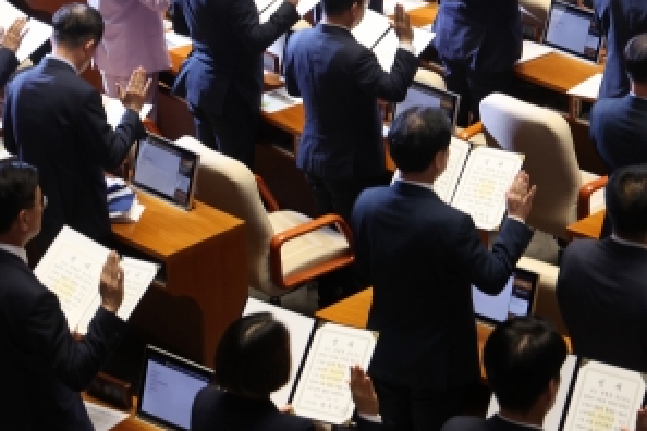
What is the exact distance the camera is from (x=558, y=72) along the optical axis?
7974 mm

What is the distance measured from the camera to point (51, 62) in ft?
20.4

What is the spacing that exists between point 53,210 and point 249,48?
134 centimetres

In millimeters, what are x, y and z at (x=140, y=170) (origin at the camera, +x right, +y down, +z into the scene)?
(-686, -167, 6620)

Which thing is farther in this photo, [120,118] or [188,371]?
[120,118]

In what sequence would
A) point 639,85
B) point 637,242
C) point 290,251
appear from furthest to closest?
point 290,251 → point 639,85 → point 637,242

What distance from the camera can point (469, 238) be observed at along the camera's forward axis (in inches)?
201

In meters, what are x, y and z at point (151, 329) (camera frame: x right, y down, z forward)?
(-0.63, 0.42, 6.48)

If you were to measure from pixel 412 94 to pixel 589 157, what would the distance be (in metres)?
1.33

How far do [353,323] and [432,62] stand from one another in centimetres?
332

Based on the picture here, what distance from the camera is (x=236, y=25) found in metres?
7.23

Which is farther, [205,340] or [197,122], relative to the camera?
[197,122]

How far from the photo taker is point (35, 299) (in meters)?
4.75

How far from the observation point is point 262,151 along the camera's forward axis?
25.6 feet

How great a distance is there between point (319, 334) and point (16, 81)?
205 cm

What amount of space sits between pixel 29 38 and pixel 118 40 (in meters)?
0.76

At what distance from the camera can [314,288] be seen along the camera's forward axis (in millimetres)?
7599

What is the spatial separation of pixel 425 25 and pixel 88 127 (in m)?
2.84

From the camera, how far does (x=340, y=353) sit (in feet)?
15.3

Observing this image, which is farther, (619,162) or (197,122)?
(197,122)

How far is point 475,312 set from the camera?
5.68 m

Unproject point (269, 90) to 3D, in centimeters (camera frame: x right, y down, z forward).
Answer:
(-24, -55, 782)

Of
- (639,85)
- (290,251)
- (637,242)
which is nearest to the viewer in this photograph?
(637,242)
